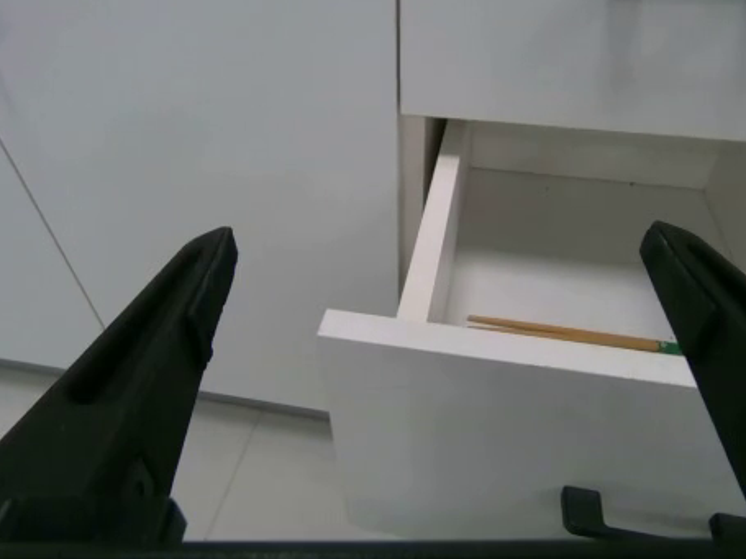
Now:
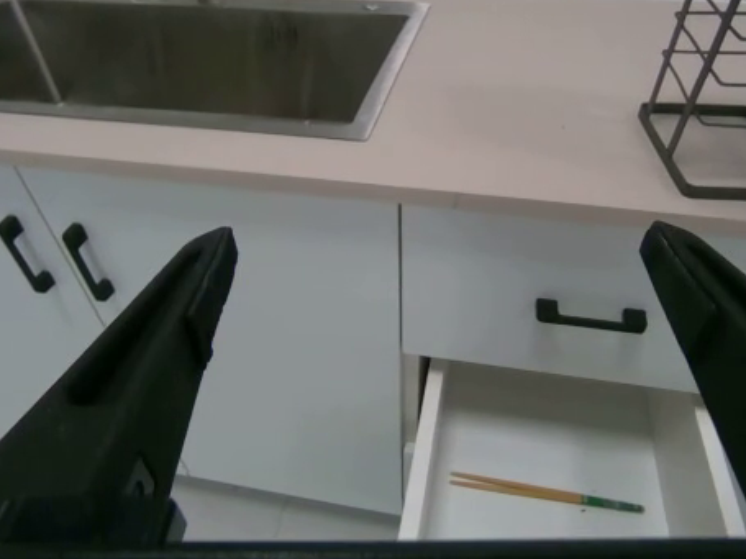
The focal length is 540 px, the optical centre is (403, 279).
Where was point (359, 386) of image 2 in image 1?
[339, 187]
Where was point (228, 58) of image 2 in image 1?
out of view
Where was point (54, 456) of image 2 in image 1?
on the gripper
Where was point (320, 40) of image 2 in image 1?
out of view
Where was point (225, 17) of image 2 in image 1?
out of view
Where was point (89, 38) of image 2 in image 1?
out of view
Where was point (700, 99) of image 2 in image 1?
out of view
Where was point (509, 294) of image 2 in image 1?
out of view
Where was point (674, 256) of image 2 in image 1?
on the gripper
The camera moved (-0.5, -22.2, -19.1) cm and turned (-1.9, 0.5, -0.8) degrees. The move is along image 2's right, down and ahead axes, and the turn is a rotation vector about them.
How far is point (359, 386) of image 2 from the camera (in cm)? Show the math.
Same point in image 1: (339, 187)
Lens distortion: small
Without the rotation = (339, 187) rotated by (1.9, -0.5, 0.8) degrees = (335, 167)
Shift in y = 167 - 386 = -219 px
Pixels from centre = 167 - 279 = -112 px
Depth = (focal length * move down - pixels from centre * move ahead) / shift = (540 * (-22.2) - (-112) * (-19.1)) / (-219) = (-11988 - 2139.2) / (-219) = -14127.2 / (-219) = 64.5 cm
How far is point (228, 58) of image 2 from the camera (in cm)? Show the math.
Same point in image 1: out of view, so can't triangulate
Depth by eye: about 83.6 cm
